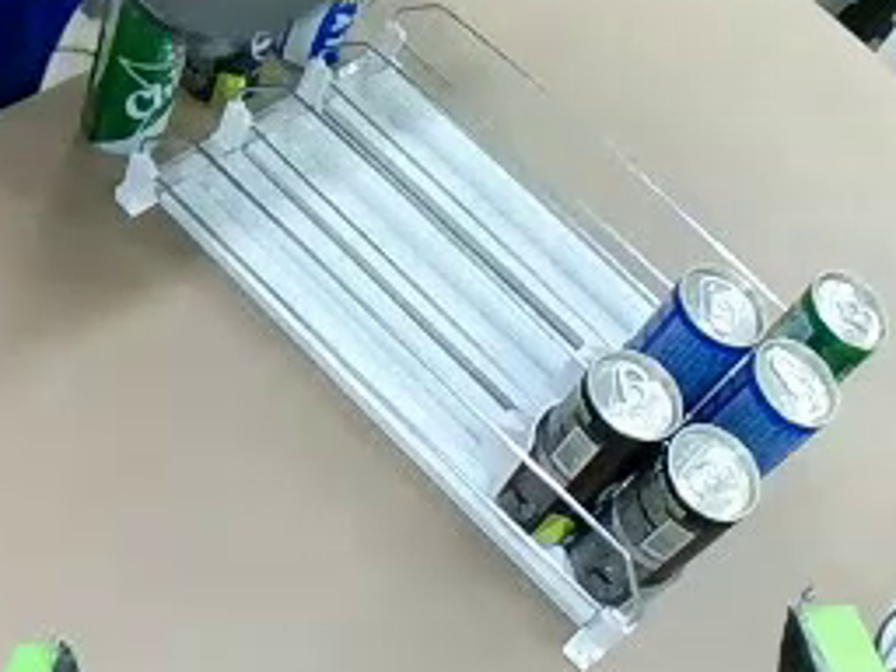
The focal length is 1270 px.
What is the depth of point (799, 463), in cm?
78.1
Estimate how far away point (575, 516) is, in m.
0.64
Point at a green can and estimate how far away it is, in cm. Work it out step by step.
Location: (110, 127)
Endpoints: (95, 65), (179, 72)
Span in pixels = √((179 − 95)² + (72 − 65)²) = 84 px
True span ≈ 4.8 cm
Distance from the camera = focal length × true span ÷ span in pixels = 1270 × 4.8 ÷ 84 = 72.6 cm
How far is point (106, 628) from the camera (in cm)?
58.7
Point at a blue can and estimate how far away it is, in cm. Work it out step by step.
Location: (778, 404)
Endpoints: (739, 366), (811, 438)
Span in pixels = √((811 − 739)² + (438 − 366)²) = 102 px
True span ≈ 5.2 cm
Distance from the camera = focal length × true span ÷ span in pixels = 1270 × 5.2 ÷ 102 = 64.7 cm
